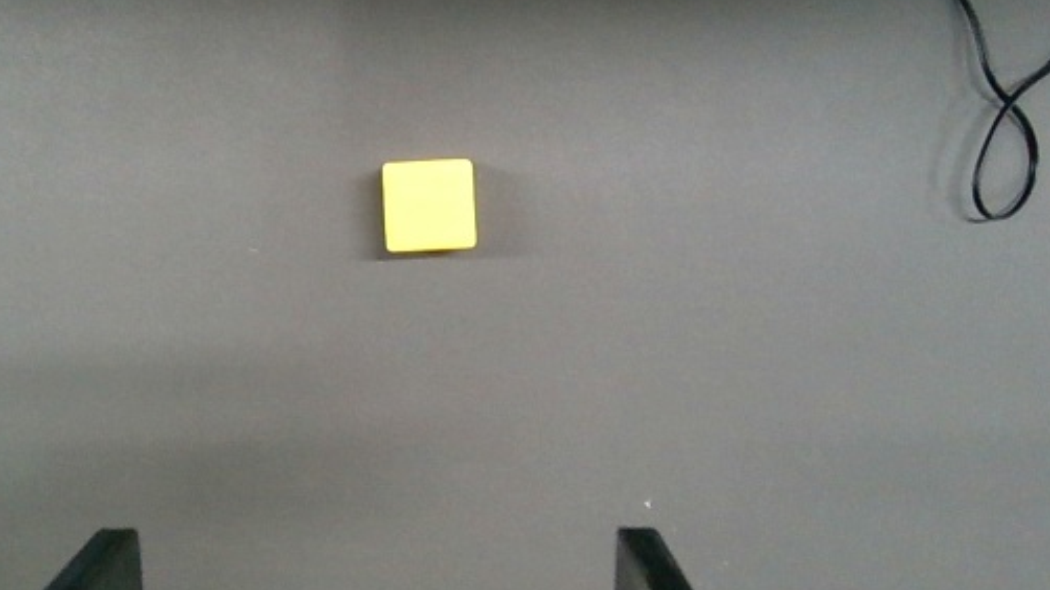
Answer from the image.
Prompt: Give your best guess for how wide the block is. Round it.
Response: 0.05 meters

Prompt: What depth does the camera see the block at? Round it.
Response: 0.45 meters

